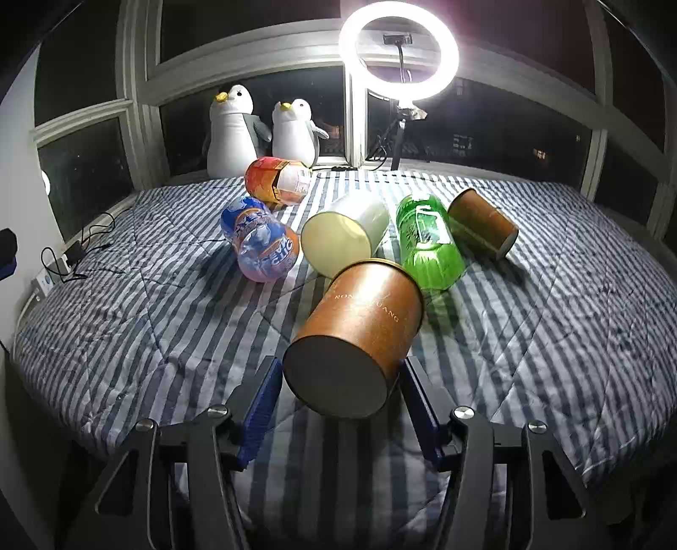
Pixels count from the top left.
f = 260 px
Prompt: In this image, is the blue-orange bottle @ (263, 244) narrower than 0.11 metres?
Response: yes

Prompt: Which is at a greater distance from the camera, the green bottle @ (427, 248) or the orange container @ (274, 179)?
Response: the orange container

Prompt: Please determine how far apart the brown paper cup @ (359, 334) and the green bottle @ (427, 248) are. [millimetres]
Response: around 148 millimetres

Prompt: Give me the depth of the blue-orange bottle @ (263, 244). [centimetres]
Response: around 24.3 centimetres

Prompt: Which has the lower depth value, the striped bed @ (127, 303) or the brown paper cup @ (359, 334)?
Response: the brown paper cup

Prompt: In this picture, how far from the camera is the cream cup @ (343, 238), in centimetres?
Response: around 23.9 centimetres

